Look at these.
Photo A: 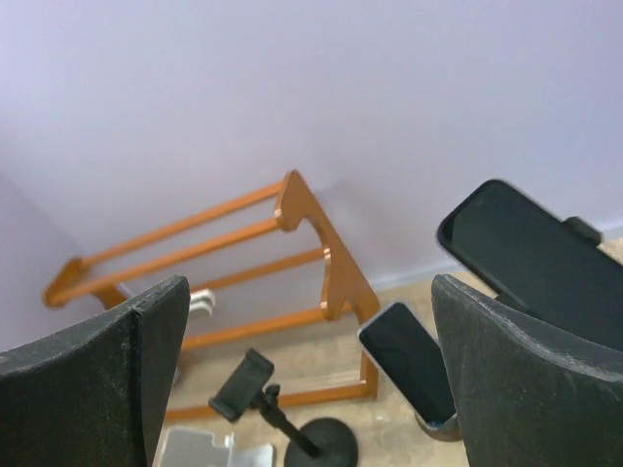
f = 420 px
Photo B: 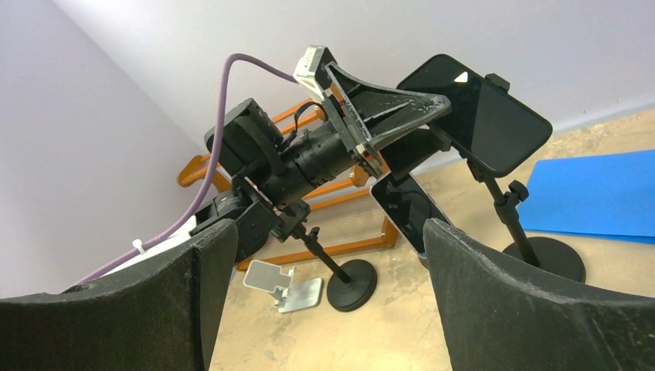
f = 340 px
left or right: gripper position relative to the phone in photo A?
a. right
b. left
b.
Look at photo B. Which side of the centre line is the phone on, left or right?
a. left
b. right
b.
